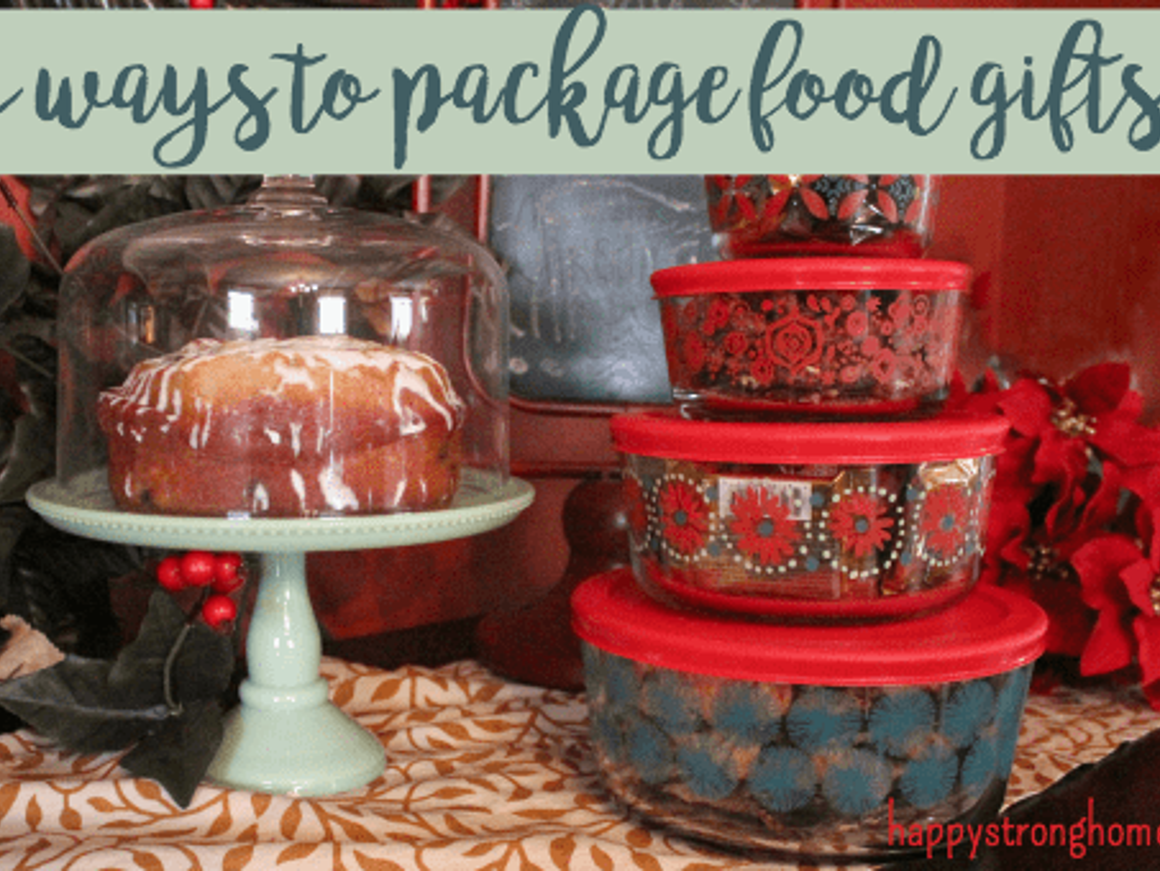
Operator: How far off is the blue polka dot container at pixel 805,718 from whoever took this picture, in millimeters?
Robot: 539 mm
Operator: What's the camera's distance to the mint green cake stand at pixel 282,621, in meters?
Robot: 0.665 m
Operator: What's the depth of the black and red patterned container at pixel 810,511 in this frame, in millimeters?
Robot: 562 mm
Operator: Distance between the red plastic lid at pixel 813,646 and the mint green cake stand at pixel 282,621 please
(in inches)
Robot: 10.5 in
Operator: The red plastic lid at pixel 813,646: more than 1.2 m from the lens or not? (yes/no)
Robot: no
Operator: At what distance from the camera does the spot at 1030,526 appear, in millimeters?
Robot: 767 mm
